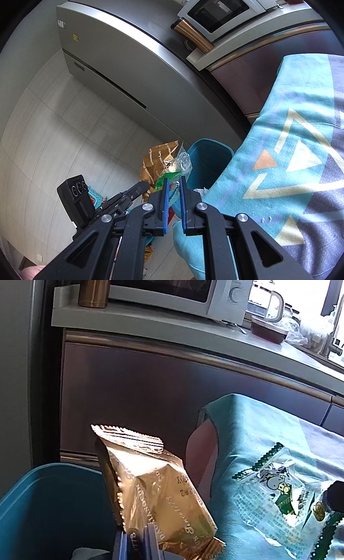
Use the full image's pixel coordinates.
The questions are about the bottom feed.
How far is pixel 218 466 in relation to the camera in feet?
1.104

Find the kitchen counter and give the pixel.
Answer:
(176, 328)

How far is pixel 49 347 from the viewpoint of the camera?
1.863ft

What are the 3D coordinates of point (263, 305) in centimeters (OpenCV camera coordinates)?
(37.2, -46.0, 99.1)

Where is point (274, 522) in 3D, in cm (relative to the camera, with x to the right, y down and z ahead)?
(10.1, 9.4, 24.0)

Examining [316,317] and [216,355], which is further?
[316,317]

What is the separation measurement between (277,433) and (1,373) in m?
0.512

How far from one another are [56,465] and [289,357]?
0.593m

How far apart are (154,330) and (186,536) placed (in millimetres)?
499

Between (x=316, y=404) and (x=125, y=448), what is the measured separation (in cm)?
70.8

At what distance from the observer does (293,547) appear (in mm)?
217

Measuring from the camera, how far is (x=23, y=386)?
0.484 meters

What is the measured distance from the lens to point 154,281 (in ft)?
2.275

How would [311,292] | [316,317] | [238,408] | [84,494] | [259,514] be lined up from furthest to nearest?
[311,292], [316,317], [238,408], [84,494], [259,514]

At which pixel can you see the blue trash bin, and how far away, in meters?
(23, 531), 0.271 meters

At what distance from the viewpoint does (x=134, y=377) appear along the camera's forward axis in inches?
24.18

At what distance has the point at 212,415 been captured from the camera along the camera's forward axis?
520mm

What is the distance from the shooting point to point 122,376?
611 millimetres

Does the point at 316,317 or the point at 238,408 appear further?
the point at 316,317
